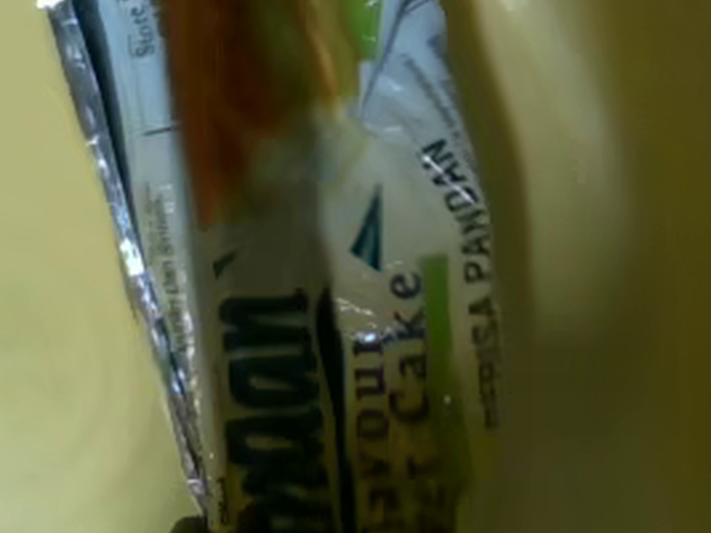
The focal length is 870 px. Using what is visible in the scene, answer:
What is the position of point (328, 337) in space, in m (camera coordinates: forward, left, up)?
(0.102, 0.003, -0.008)

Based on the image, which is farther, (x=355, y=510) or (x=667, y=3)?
(x=667, y=3)

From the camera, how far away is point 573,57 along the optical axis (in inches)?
4.79

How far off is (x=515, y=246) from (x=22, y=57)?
0.227 ft

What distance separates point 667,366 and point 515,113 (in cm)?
4.0

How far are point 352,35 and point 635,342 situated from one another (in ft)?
0.184

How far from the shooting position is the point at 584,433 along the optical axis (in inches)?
4.82

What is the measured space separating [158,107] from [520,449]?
2.59 inches

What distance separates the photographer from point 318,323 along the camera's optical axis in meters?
0.102

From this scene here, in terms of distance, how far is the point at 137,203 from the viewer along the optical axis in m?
0.101

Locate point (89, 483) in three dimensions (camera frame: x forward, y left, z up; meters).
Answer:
(0.110, 0.035, -0.029)

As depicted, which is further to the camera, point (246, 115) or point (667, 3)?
point (667, 3)

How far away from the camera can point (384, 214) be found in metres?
0.106

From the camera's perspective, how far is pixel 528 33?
0.395ft

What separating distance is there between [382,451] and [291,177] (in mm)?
34

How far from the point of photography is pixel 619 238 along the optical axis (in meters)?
0.123

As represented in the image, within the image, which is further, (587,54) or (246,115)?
(587,54)

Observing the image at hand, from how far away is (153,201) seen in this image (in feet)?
0.329

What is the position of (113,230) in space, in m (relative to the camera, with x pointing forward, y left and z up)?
(0.108, 0.031, 0.005)

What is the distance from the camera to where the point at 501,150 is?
118mm

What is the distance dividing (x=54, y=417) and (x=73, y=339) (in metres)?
0.011
